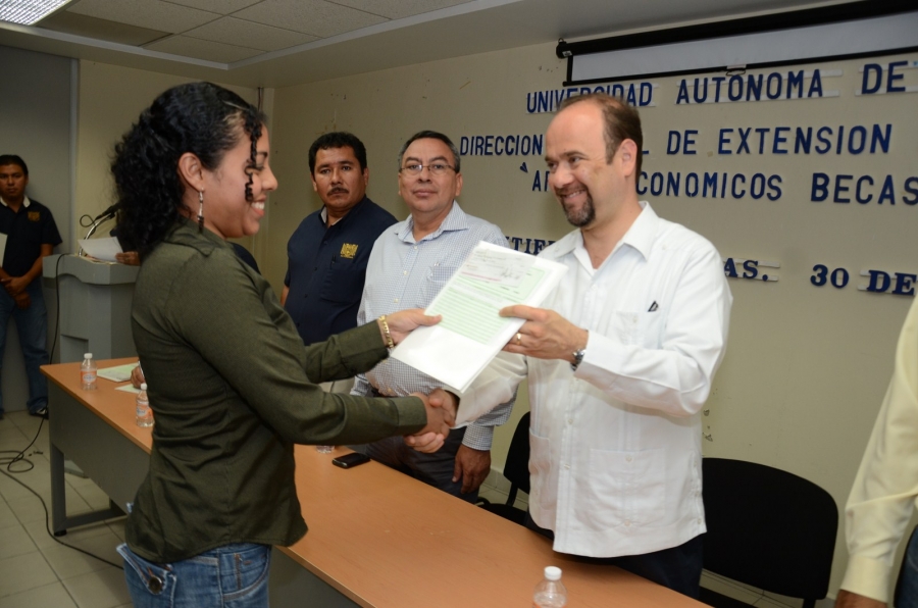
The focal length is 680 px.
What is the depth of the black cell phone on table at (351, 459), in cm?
224.2
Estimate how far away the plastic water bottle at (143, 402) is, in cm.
256.8
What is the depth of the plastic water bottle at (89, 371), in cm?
306.4
